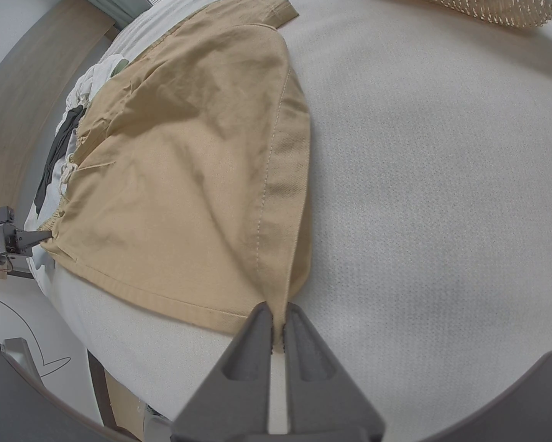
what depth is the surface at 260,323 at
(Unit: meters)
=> 0.076
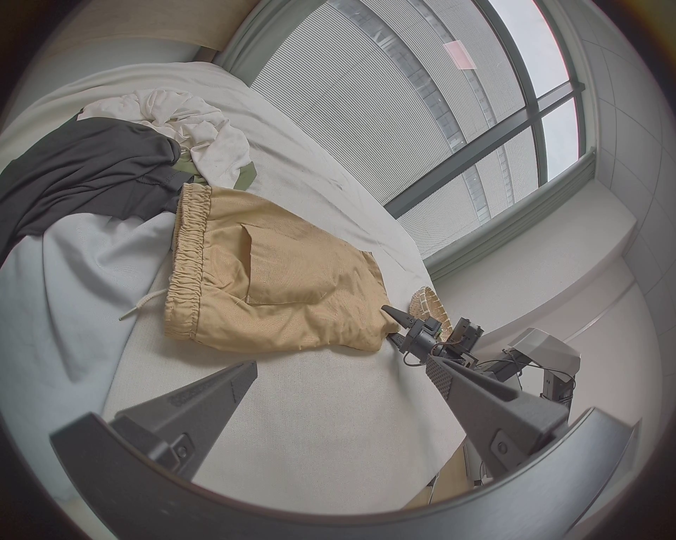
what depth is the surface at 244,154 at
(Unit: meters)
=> 0.300
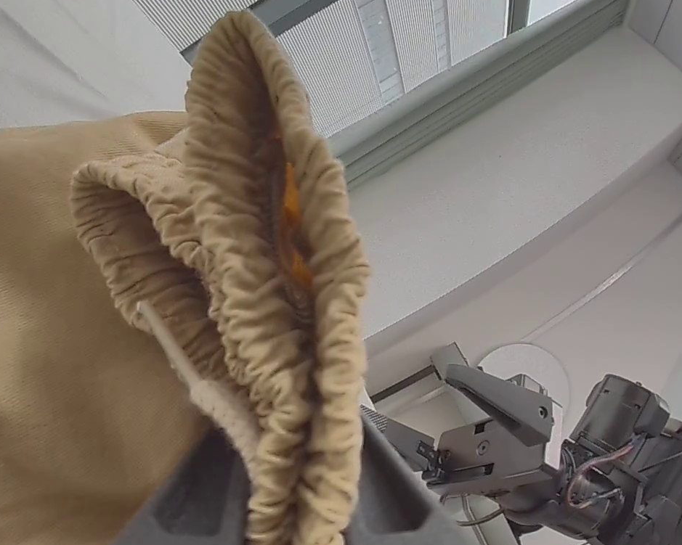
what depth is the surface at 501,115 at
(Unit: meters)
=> 2.009
